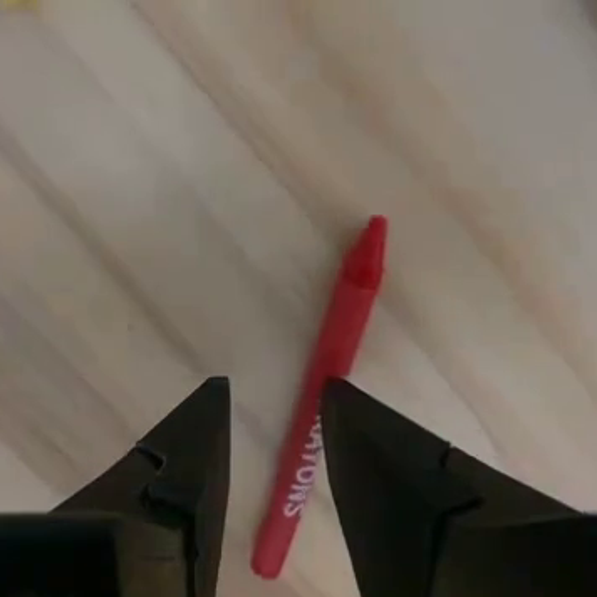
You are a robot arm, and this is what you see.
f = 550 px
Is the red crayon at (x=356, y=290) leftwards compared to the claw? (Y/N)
N
